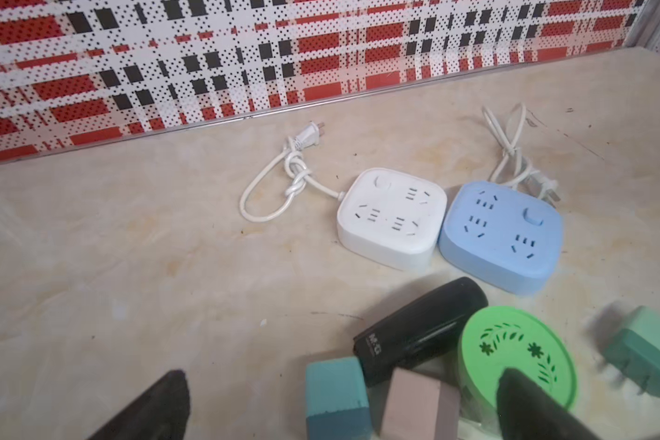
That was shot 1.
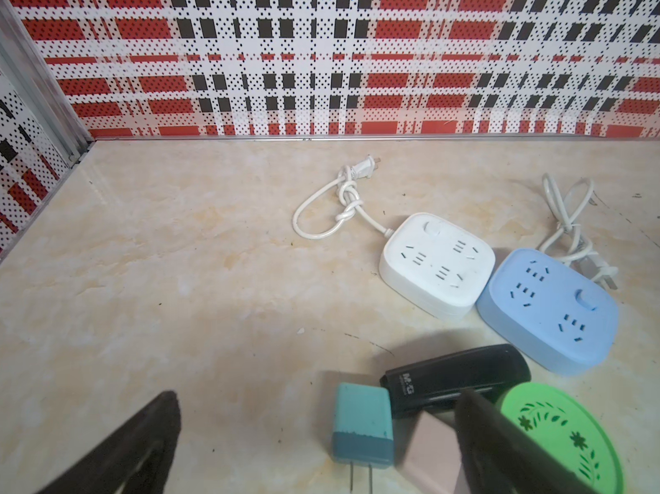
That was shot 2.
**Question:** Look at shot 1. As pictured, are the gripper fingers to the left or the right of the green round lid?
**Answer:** left

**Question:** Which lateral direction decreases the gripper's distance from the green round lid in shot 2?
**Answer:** right

